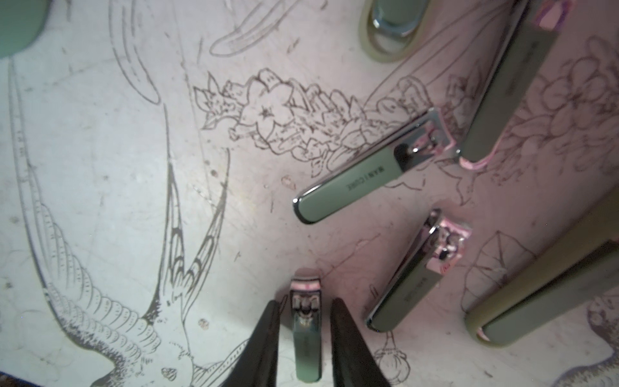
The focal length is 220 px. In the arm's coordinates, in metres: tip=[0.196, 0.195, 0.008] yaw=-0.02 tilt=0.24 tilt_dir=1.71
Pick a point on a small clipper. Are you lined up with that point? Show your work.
Small clipper: pixel (437, 247)
Spot straight below the gripper: (306, 312)
Offset right in the image ≈ 0.045 m
Offset up in the image ≈ 0.036 m
Image right, in the arm's axes = (cos(yaw), sin(yaw)) = (cos(-0.02), sin(-0.02)) = (1.000, -0.020)
Image up, in the arm's axes = (-sin(yaw), cos(yaw)) = (0.020, 1.000)
Move = offset right · image right + offset up · image up = 0.045 · (1.000, -0.020) + 0.036 · (0.020, 1.000) = (0.046, 0.035) m
Goal = tip + move = (0.196, 0.195) + (0.046, 0.035) = (0.242, 0.230) m
Distance to move = √(0.046² + 0.035²) = 0.058 m
Lined up (within 0.02 m)? 0.058 ≥ 0.02, so no
